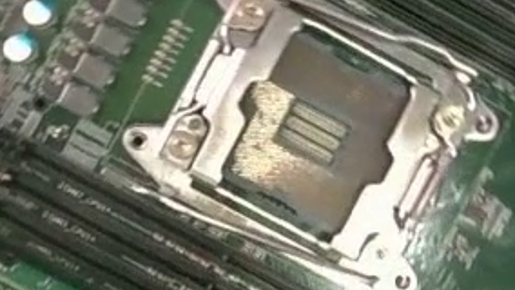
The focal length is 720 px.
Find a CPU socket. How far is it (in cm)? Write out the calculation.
Pixel: (312, 135)
Edge pixels: (191, 76), (440, 185)
Size in pixels = √((440 − 191)² + (185 − 76)²) = 272 px
True size ≈ 8.5 cm
Depth = focal length × true size / size in pixels = 720 × 8.5 / 272 = 22.5 cm
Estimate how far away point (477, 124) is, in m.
0.23
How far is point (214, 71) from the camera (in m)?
0.22
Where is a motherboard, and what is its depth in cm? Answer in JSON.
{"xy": [207, 95], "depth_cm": 22.2}
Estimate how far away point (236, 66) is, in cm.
22.0
